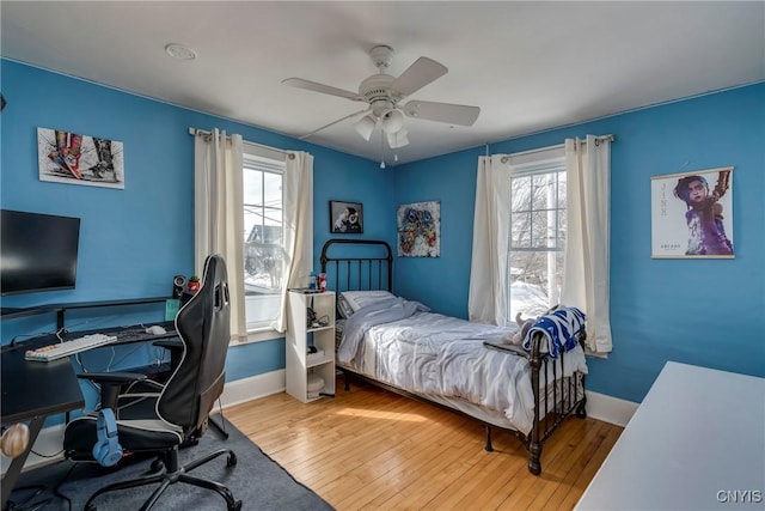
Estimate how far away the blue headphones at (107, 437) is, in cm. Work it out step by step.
Edges: (100, 410), (112, 466)
Physical span ≈ 23.2 cm
Span in pixels = √((112 - 100)² + (466 - 410)²) = 57 px
Focal length ≈ 360 px
Depth = focal length × physical span / span in pixels = 360 × 23.2 / 57 = 146.5 cm
